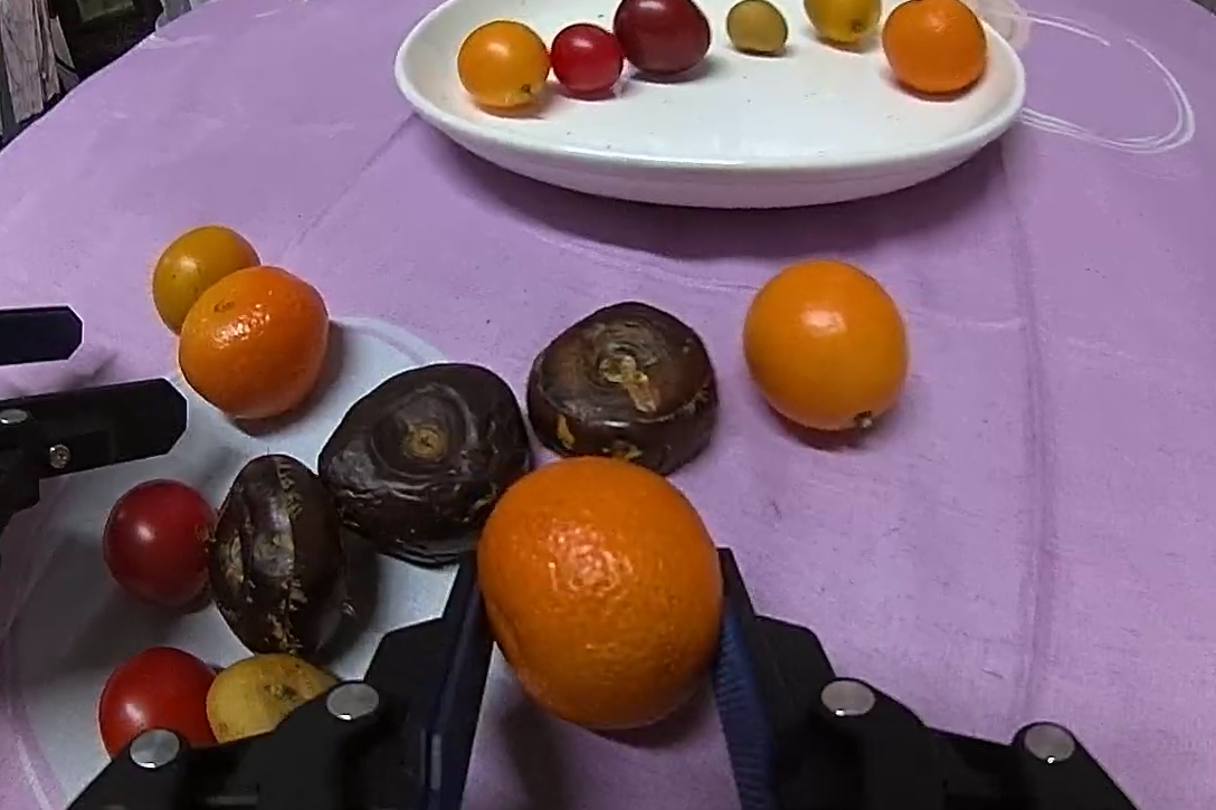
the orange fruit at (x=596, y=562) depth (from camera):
4 in
